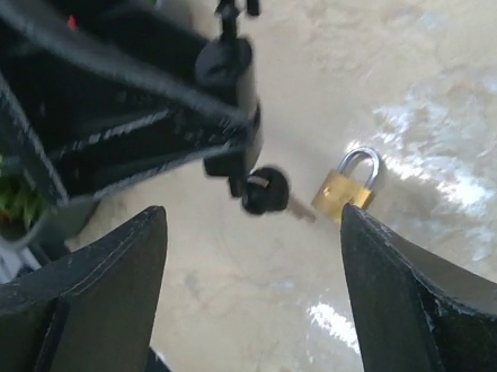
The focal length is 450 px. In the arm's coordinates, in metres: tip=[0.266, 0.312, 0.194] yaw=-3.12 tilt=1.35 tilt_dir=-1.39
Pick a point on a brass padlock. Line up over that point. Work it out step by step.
Brass padlock: pixel (340, 189)
Going straight down, the gripper lands at: (416, 284)
Gap right in the image ≈ -0.041 m
Gap up in the image ≈ 0.068 m
Image right, in the arm's axes = (cos(yaw), sin(yaw)) = (cos(-3.12), sin(-3.12)) = (-1.000, -0.022)
Image up, in the arm's axes = (-sin(yaw), cos(yaw)) = (0.022, -1.000)
Move = gap right * image right + gap up * image up = -0.041 * (-1.000, -0.022) + 0.068 * (0.022, -1.000) = (0.042, -0.067) m
Target = tip + move = (0.266, 0.312) + (0.042, -0.067) = (0.308, 0.245) m
Distance to move = sqrt(0.042^2 + (-0.067)^2) = 0.079 m
Already lined up (within 0.02 m)? 0.079 >= 0.02, so no
